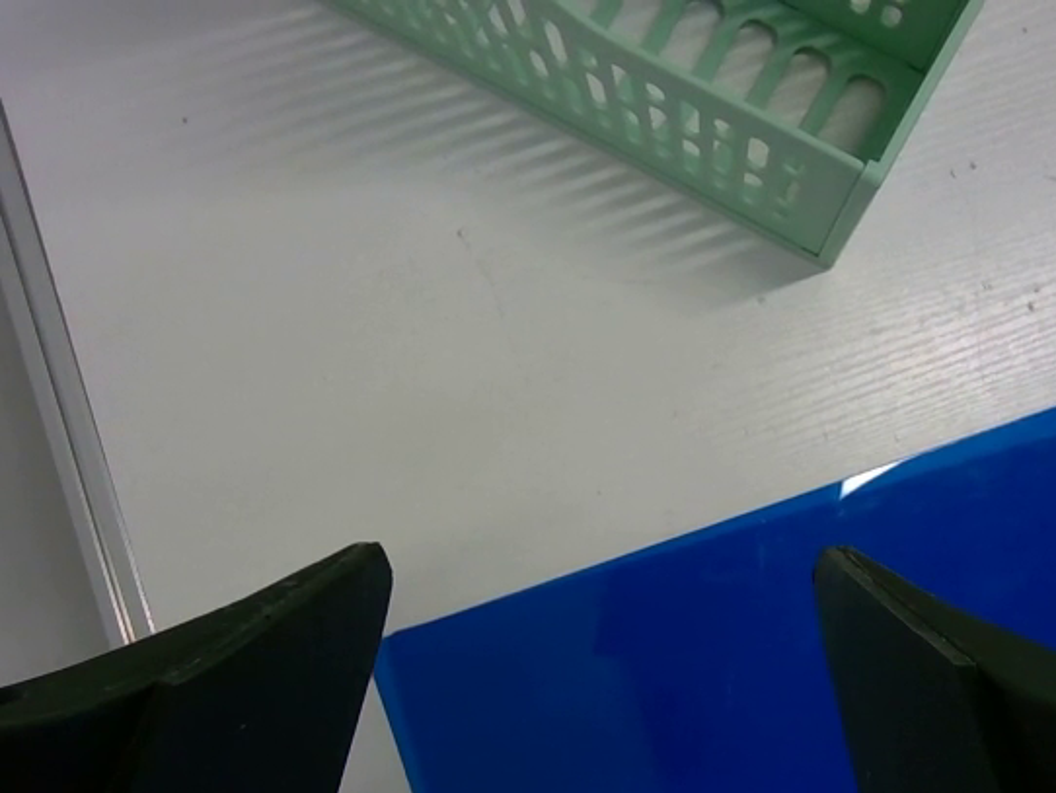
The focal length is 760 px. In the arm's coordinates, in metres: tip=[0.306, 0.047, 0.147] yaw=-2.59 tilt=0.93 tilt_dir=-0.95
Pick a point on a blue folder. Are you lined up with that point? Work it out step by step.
Blue folder: at (620, 741)
Spot straight below the gripper: (653, 534)
Error right in the image ~ -0.013 m
Error up in the image ~ -0.081 m
Image right, in the arm's axes = (cos(yaw), sin(yaw)) = (cos(-2.59), sin(-2.59)) = (-0.852, -0.524)
Image up, in the arm's axes = (-sin(yaw), cos(yaw)) = (0.524, -0.852)
Move = error right * image right + error up * image up = -0.013 * (-0.852, -0.524) + (-0.081) * (0.524, -0.852) = (-0.031, 0.076) m
Goal = tip + move = (0.306, 0.047) + (-0.031, 0.076) = (0.275, 0.123) m
Distance to move = sqrt((-0.031)**2 + 0.076**2) = 0.082 m
Lined up (within 0.02 m)? 0.082 >= 0.02, so no
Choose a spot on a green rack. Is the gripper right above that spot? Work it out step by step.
Green rack: at (799, 176)
Spot straight below the gripper: (653, 534)
Error right in the image ~ 0.051 m
Error up in the image ~ 0.111 m
Image right, in the arm's axes = (cos(yaw), sin(yaw)) = (cos(-2.59), sin(-2.59)) = (-0.852, -0.524)
Image up, in the arm's axes = (-sin(yaw), cos(yaw)) = (0.524, -0.852)
Move = error right * image right + error up * image up = 0.051 * (-0.852, -0.524) + 0.111 * (0.524, -0.852) = (0.015, -0.121) m
Goal = tip + move = (0.306, 0.047) + (0.015, -0.121) = (0.321, -0.074) m
Distance to move = sqrt(0.015**2 + (-0.121)**2) = 0.122 m
Lined up (within 0.02 m)? 0.122 >= 0.02, so no
